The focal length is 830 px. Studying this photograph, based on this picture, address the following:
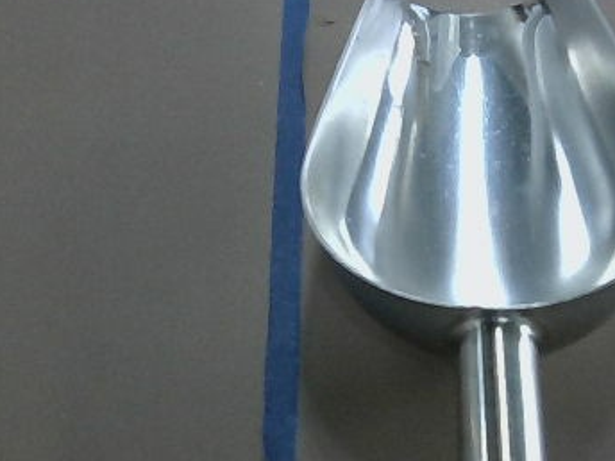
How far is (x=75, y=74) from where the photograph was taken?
0.305m

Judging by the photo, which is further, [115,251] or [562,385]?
[115,251]

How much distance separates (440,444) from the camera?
22.0 cm

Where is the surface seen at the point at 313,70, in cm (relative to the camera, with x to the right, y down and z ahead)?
(0.2, -5.6, 29.2)

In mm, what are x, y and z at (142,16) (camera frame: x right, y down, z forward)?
(-60, -79, 316)

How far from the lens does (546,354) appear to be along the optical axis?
0.228 meters

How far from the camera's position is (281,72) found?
294 millimetres

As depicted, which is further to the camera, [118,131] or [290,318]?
[118,131]

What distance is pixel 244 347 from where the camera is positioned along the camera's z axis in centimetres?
24.3

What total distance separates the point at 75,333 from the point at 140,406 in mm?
32

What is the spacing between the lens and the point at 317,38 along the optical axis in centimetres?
30.0

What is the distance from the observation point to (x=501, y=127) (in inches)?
9.63

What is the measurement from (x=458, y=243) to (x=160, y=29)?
148 millimetres

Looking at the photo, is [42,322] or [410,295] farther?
[42,322]

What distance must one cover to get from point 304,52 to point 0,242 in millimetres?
119

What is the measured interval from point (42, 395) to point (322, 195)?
0.323ft

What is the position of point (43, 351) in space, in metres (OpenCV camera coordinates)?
(-0.077, 0.036, 0.251)

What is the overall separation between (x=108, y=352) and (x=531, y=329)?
0.122 metres

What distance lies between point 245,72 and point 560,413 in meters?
0.159

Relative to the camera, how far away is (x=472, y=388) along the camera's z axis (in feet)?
0.702

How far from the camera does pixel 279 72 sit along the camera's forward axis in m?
0.294

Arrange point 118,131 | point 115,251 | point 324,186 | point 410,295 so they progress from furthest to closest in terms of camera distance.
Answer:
point 118,131 → point 115,251 → point 324,186 → point 410,295

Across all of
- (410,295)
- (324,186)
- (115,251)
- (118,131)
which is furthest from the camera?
(118,131)
